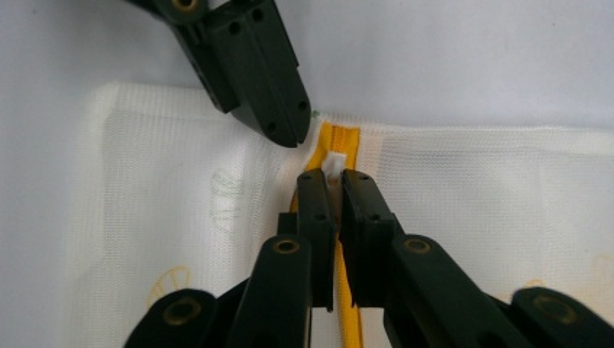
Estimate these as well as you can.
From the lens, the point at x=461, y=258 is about 11.8 centimeters away.
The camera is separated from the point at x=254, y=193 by 10.9 centimeters.
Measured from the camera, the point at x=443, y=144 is 12.1 centimeters away.
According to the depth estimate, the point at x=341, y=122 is 11.6 centimeters from the camera.
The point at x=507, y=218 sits 12.2 centimeters from the camera.
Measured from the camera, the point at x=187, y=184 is 10.6 centimeters away.
